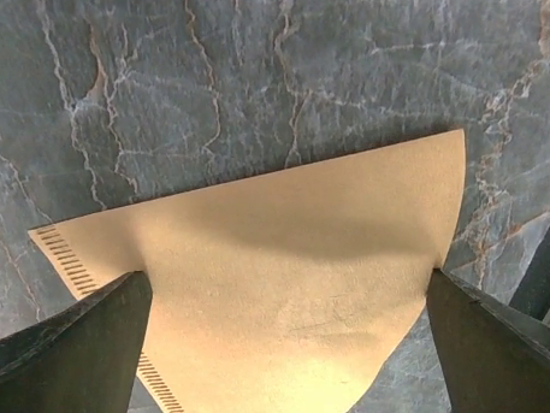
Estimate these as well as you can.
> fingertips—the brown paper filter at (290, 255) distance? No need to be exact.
The gap is 1 cm.
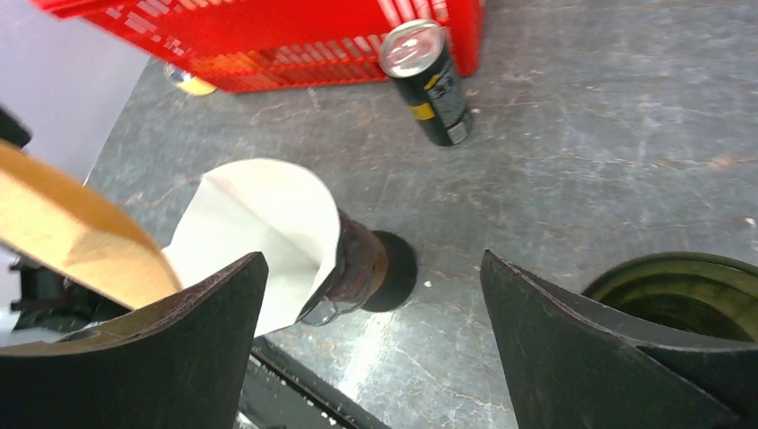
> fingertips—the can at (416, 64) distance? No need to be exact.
The gap is 22 cm.
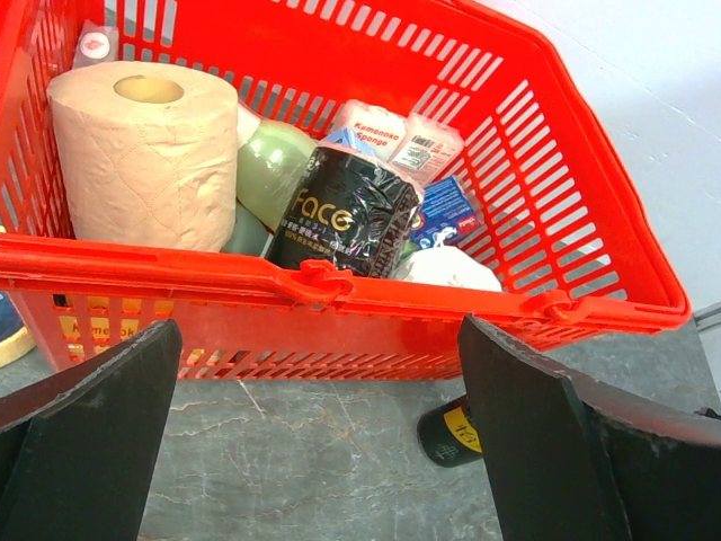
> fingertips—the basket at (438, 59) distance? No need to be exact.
The gap is 41 cm.
